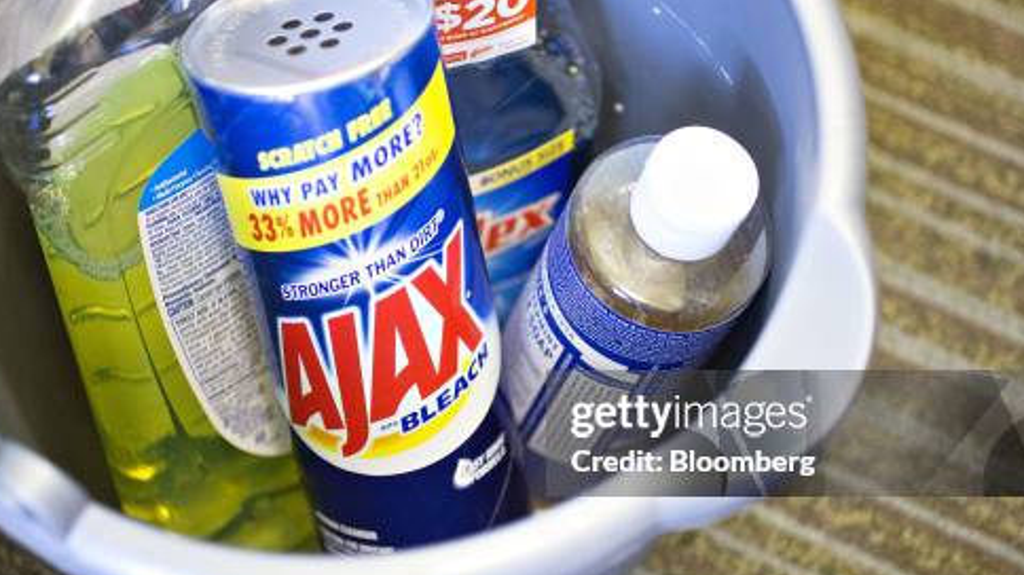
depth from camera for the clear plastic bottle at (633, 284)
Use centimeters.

64.9 centimeters

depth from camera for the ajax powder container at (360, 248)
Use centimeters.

61.3 centimeters

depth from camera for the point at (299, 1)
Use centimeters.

62.4 centimeters

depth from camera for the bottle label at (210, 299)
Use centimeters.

67.8 centimeters

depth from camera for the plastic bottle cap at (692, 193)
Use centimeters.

61.5 centimeters

